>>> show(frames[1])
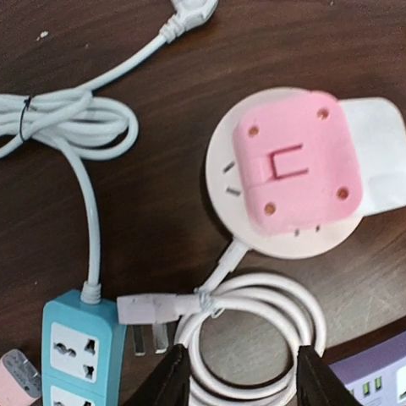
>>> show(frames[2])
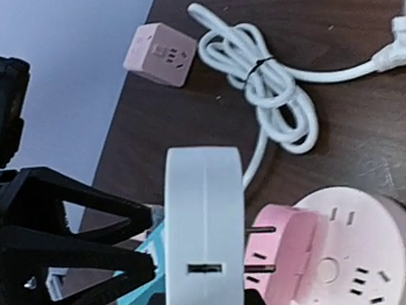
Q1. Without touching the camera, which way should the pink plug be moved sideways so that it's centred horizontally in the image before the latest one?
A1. right

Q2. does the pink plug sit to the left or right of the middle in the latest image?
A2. right

